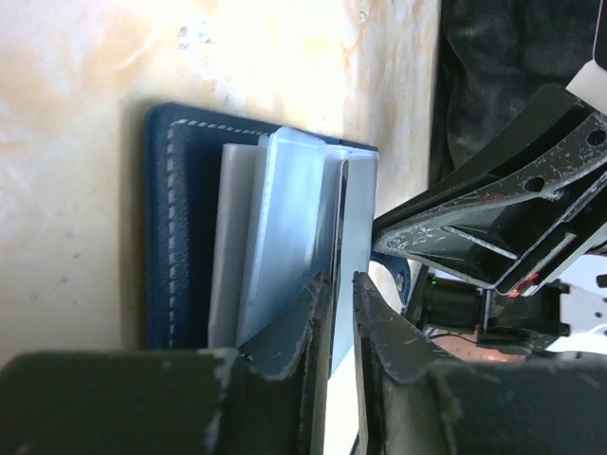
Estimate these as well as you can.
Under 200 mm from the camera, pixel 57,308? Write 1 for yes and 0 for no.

1

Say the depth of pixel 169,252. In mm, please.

83 mm

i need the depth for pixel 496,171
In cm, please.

19.7 cm

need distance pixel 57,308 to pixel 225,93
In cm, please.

5.8 cm

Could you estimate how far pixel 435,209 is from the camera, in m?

0.193 m

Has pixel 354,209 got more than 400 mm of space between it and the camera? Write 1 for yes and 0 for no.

0

